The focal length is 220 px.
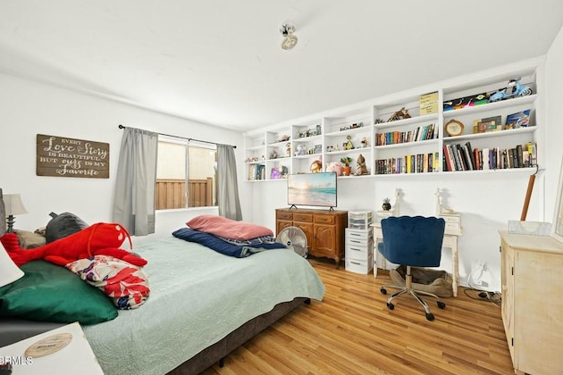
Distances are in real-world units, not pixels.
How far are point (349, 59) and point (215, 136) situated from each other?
9.75 ft

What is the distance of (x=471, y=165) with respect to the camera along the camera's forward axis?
2.52 metres

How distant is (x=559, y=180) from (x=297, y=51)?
89.0 inches

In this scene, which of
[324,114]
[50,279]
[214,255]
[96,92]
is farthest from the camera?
[324,114]

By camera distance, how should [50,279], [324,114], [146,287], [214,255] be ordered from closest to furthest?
[50,279]
[146,287]
[214,255]
[324,114]

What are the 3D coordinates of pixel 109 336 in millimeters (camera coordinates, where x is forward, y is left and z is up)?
(991, 762, -660)

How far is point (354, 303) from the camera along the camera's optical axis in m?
2.35

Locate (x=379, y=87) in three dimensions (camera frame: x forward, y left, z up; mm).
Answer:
(2838, -1241, 1261)

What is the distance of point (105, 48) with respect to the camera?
1.97m

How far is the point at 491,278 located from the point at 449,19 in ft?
8.81

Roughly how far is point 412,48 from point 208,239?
2.70m

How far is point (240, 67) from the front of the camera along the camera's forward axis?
7.54ft

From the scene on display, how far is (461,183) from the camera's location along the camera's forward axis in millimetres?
2759

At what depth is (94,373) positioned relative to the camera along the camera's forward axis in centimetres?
60

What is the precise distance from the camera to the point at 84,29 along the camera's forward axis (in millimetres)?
1736

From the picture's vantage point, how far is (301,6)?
1543 mm

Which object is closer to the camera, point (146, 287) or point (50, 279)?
point (50, 279)

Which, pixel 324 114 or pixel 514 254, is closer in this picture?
pixel 514 254

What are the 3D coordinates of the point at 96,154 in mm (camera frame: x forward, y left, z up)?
(3008, 2485, 439)

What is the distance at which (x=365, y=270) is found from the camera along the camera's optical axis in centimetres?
312

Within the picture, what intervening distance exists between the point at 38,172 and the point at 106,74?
1410 millimetres

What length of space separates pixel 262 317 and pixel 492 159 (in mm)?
2841

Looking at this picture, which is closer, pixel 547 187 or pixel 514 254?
pixel 514 254
